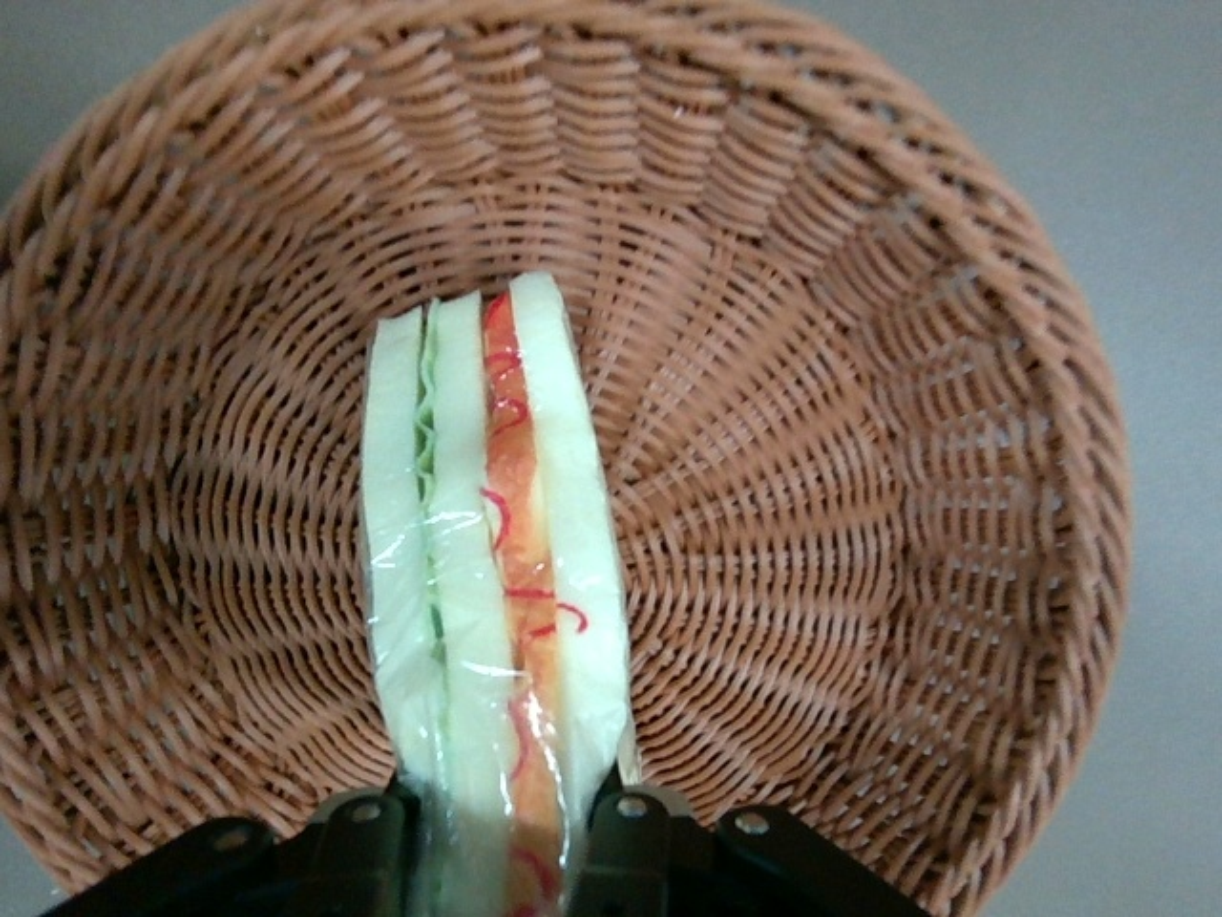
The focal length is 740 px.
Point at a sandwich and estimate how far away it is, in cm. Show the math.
Pixel: (497, 575)
Opposite edges: (366, 614), (621, 586)
Apparent span = √((621 − 366)² + (614 − 586)²) = 257 px
Real span ≈ 4.9 cm
Distance = focal length × real span ÷ apparent span = 740 × 4.9 ÷ 257 = 14.1 cm
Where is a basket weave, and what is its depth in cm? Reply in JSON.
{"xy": [860, 478], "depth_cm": 21.5}
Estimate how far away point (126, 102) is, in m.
0.151
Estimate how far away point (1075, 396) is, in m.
0.166
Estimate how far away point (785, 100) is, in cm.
15.7
